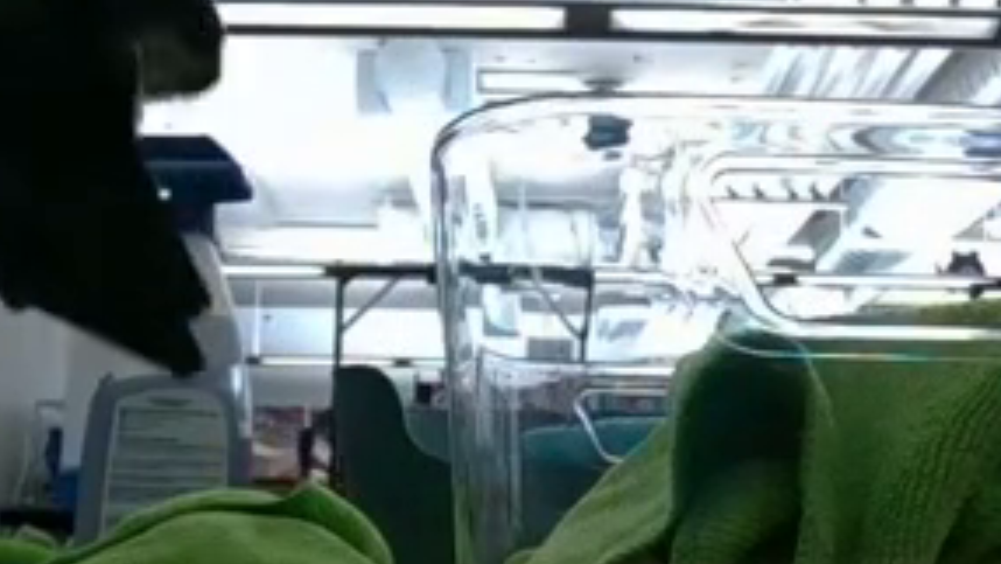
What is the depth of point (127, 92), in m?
0.345
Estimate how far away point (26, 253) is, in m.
0.408
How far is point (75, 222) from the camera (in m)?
0.340
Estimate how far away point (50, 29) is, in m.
0.334
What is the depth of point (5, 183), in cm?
33.0
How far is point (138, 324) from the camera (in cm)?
40.3
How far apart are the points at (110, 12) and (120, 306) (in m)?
0.112
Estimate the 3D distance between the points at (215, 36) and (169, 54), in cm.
1.7
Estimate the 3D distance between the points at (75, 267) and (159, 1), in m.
0.097
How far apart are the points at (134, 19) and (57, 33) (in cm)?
5.1
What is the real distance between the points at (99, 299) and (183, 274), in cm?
6.8
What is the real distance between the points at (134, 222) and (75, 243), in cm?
1.9
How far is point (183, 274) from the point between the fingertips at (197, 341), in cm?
3.3
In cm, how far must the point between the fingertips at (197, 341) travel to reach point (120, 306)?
4.4
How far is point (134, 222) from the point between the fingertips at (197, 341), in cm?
4.8
